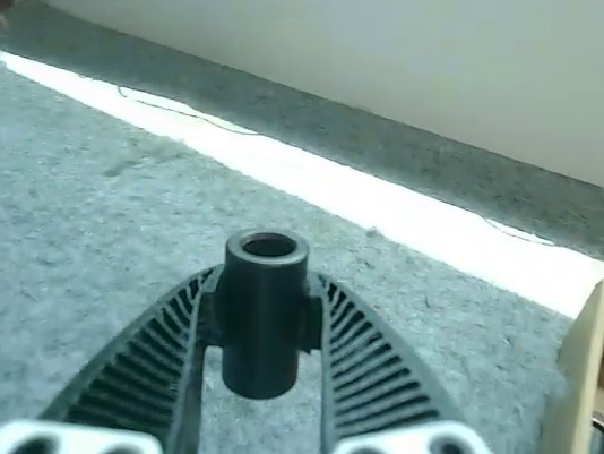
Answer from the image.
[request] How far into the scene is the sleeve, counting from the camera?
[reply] About 4.4 inches from the camera.
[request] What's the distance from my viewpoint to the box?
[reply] I'd estimate 7.8 inches.
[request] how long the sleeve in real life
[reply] It comes to about 1.5 inches.
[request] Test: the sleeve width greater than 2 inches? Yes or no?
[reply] no
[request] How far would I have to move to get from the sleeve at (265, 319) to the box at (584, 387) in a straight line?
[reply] Roughly 6.1 inches.
